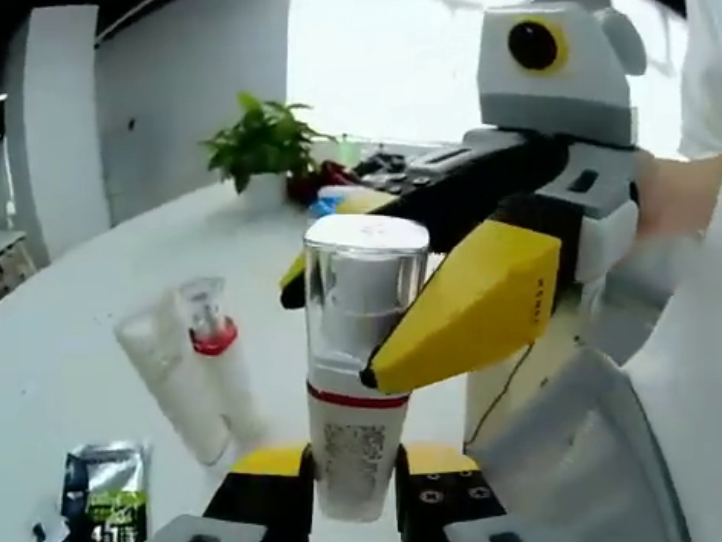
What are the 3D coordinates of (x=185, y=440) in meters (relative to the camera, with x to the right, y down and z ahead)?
(-0.133, 0.126, 0.196)

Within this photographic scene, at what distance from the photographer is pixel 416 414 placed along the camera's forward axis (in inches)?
12.51

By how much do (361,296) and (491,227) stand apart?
0.035 metres

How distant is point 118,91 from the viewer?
2083 millimetres

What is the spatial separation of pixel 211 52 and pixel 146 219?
1851 millimetres

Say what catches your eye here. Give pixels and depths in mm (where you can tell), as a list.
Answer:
- white tube (162, 388): 170 mm
- potted plant (263, 143): 849 mm
- white table (22, 372)
- small red-collared bottle (217, 365): 225 mm
- white pump bottle (354, 449): 83 mm

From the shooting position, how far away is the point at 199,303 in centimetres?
21.4

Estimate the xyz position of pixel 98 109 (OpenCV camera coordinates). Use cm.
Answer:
(-256.9, -174.2, 215.2)

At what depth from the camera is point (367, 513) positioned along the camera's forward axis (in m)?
0.094

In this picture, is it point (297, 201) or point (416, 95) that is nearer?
point (297, 201)

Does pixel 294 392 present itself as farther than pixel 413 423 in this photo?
Yes

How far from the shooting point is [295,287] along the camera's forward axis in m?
0.085

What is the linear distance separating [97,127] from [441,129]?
3.219 meters

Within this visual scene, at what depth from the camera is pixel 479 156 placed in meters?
0.117

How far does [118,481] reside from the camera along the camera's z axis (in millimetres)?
199

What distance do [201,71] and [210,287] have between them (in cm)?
267.6

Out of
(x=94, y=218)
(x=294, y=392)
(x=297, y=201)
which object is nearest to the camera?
(x=294, y=392)

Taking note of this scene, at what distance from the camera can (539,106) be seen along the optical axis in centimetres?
11.2
